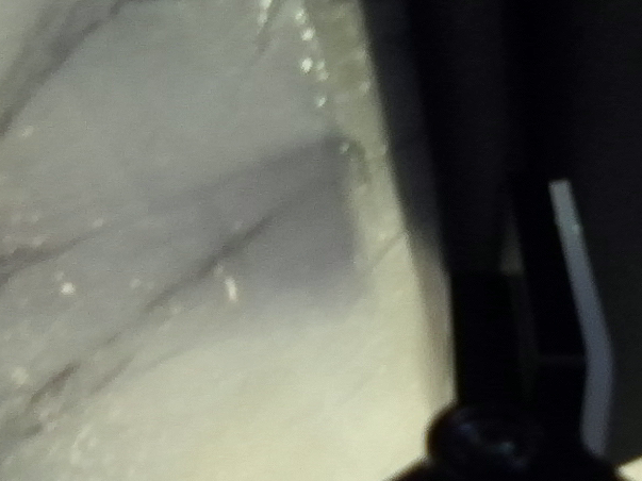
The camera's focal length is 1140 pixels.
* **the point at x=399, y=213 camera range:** 0.16 metres
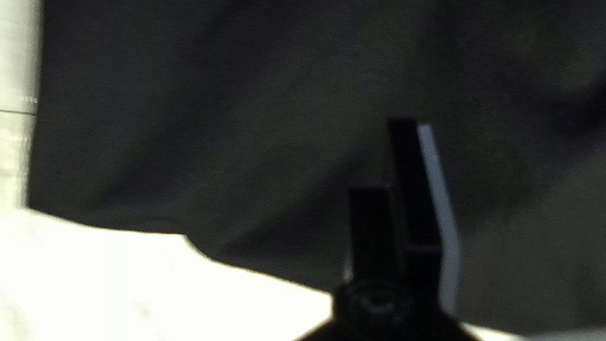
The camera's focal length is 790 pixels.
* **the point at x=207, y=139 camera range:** 0.23 metres
